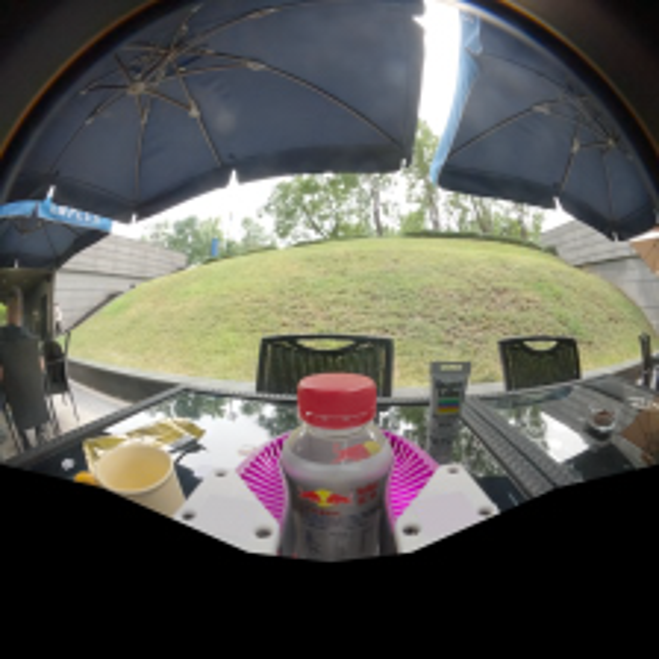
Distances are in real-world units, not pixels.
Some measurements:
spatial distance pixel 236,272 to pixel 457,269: 4.25 meters.
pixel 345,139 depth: 1.37 meters.
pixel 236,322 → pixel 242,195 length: 3.55 meters.
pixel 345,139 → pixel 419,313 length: 2.46 meters.
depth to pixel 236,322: 3.57 meters.
